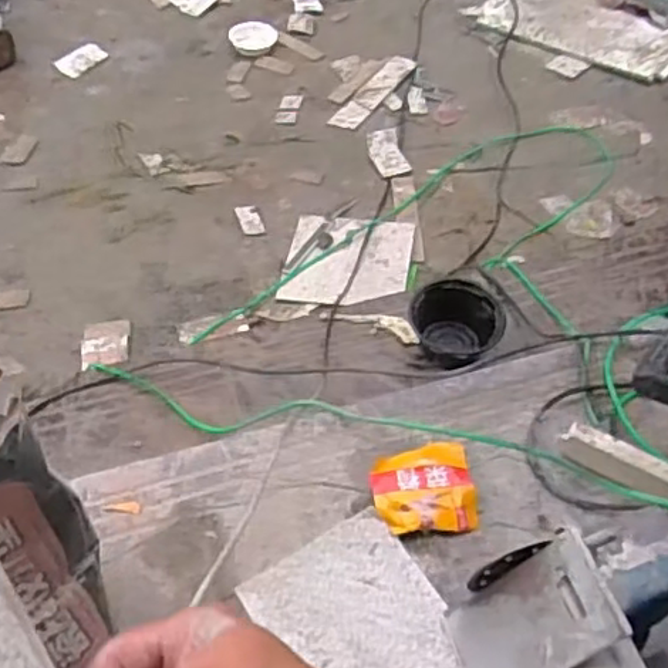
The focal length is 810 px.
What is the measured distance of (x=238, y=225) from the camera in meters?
2.018

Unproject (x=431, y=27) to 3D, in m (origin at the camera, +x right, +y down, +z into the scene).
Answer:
(0.314, -0.990, 2.630)

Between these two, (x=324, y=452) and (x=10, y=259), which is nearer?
(x=324, y=452)

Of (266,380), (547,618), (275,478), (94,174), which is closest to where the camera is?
(547,618)

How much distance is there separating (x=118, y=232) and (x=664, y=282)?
126.3 cm

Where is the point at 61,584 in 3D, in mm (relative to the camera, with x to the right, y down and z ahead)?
(-293, 270, 873)

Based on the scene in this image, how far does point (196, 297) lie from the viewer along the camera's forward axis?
73.45 inches

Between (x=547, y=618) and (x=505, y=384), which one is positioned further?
(x=505, y=384)

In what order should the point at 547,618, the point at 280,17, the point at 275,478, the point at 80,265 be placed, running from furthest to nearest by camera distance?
the point at 280,17 → the point at 80,265 → the point at 275,478 → the point at 547,618

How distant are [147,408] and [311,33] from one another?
163.8 centimetres

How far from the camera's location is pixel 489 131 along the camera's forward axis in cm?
230.4

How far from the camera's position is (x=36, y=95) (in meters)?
2.351

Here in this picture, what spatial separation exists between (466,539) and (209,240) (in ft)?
3.756

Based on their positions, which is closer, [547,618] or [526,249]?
[547,618]

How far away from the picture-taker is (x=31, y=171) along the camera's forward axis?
84.75 inches

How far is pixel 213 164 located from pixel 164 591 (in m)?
1.402

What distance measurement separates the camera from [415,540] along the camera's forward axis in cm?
107.3

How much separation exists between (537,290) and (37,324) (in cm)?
106.7

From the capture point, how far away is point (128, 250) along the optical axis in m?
1.962

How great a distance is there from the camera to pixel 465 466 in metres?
1.111

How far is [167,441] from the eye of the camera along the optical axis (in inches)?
54.14

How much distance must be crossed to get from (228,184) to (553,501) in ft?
4.342

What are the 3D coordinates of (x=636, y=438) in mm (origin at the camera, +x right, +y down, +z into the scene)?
(423, 146, 1153)
